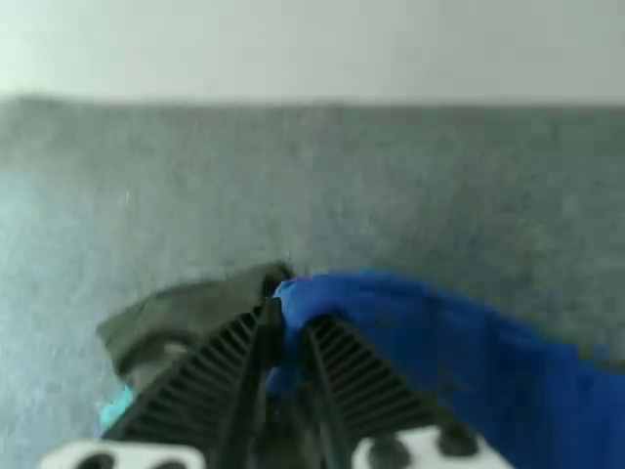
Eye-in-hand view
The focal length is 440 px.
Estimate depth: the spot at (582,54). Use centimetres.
It's about 40.1 cm away.
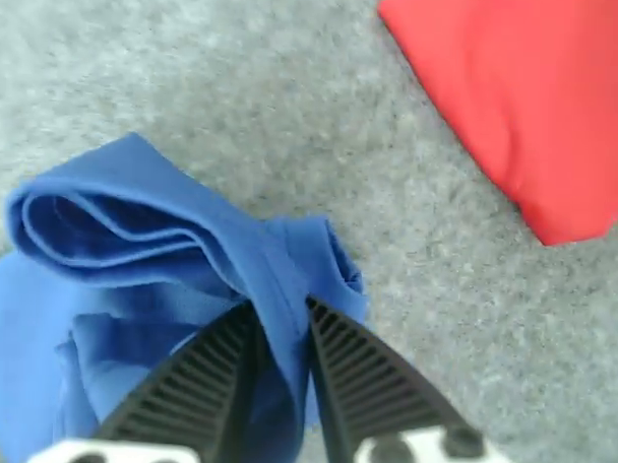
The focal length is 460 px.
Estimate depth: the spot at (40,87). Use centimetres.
It's about 21.0 cm away.
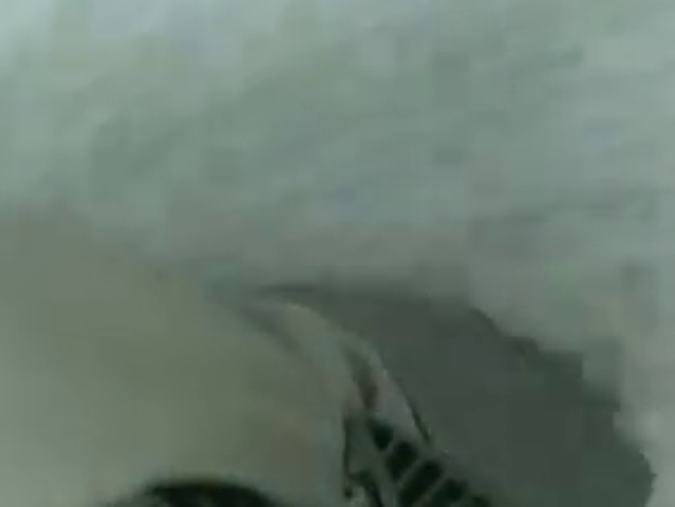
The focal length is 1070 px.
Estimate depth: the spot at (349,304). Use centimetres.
It's about 25.3 cm away.
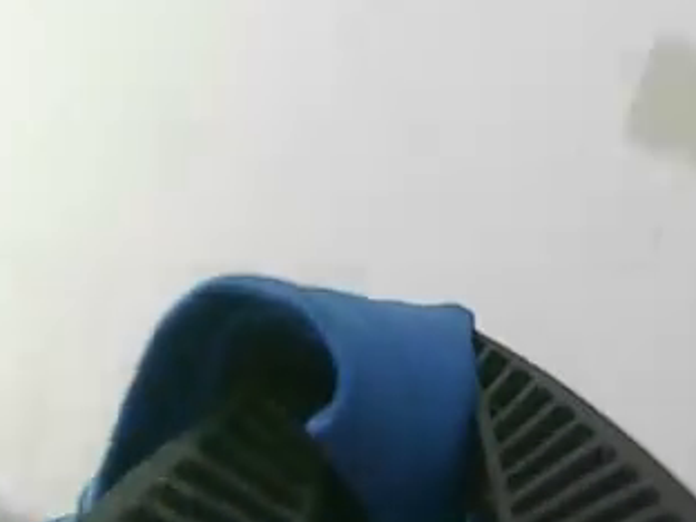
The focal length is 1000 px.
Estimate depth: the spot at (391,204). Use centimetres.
It's about 62.0 cm away.
